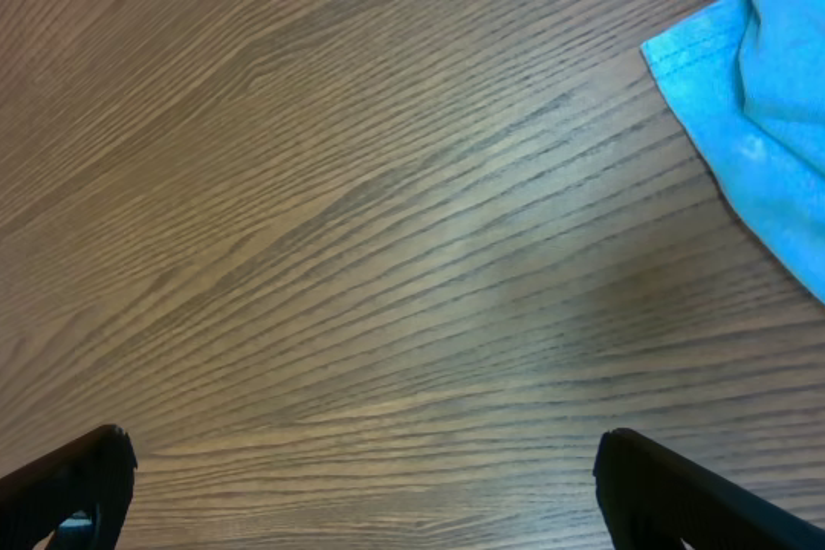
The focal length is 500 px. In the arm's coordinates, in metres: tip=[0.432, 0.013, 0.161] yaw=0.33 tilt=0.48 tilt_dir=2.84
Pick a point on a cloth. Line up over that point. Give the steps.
Cloth: pixel (753, 61)
Where the gripper would land: (497, 296)
Error right in the picture ≈ 0.093 m
Error up in the picture ≈ 0.100 m
Picture right, in the arm's axes = (cos(yaw), sin(yaw)) = (cos(0.33), sin(0.33)) = (0.946, 0.324)
Picture up, in the arm's axes = (-sin(yaw), cos(yaw)) = (-0.324, 0.946)
Move = error right · picture right + error up · picture up = 0.093 · (0.946, 0.324) + 0.100 · (-0.324, 0.946) = (0.056, 0.125) m
New position = tip + move = (0.432, 0.013) + (0.056, 0.125) = (0.488, 0.138) m
Distance to move = √(0.056² + 0.125²) = 0.137 m
Lined up before moving (within 0.02 m)? 0.137 ≥ 0.02, so no
